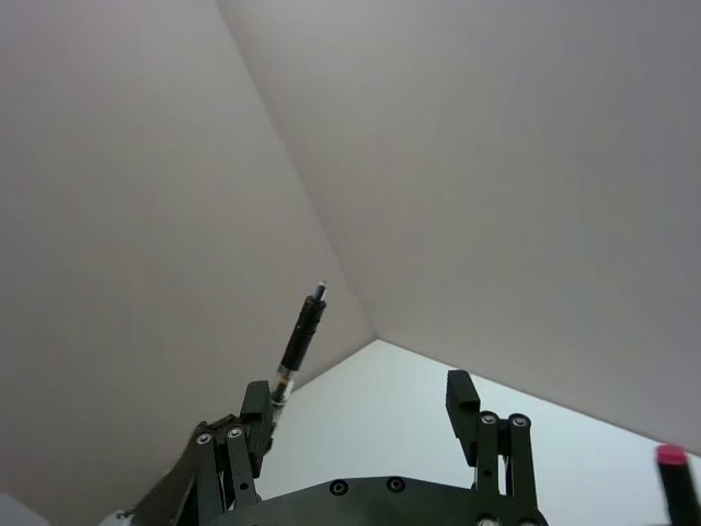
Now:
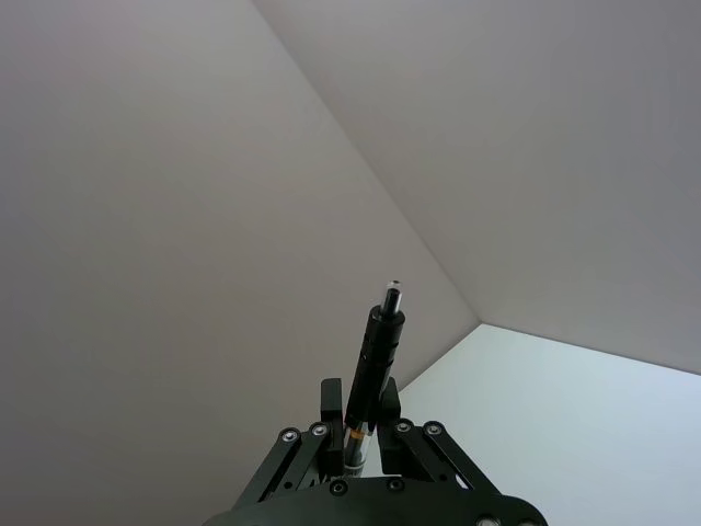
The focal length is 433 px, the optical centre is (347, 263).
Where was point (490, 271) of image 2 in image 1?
[392, 293]
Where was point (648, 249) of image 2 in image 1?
[504, 293]
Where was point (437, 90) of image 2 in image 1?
[373, 140]
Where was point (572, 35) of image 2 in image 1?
[472, 133]
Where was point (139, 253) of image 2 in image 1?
[71, 224]
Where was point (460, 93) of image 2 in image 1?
[391, 147]
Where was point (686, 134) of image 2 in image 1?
[531, 218]
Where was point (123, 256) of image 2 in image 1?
[53, 224]
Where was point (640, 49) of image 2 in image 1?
[510, 156]
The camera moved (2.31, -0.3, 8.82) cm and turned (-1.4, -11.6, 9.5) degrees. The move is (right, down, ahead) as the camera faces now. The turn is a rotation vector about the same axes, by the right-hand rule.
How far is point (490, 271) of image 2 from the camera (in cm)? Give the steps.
Match in image 1: (392, 293)
Lens distortion: small
Corrected for the turn = (392, 293) rotated by (1.4, 11.6, -9.5) degrees = (487, 268)
Parallax in x = 487 − 490 = -3 px, too small to triangulate
Depth ≈ 66.3 cm
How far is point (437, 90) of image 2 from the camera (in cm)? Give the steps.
Match in image 1: (373, 140)
Lens distortion: small
Corrected for the turn = (373, 140) rotated by (1.4, 11.6, -9.5) degrees = (441, 115)
Parallax in y = 115 − 90 = 25 px
Pixels from centre = 115 − 263 = -148 px
Depth = (focal length × move down − pixels from centre × move ahead) / parallax = (433 × (-0.3) − (-148) × 8.82) / 25 = (-129.9 − (-1305.36)) / 25 = 1175.46 / 25 = 47.0 cm
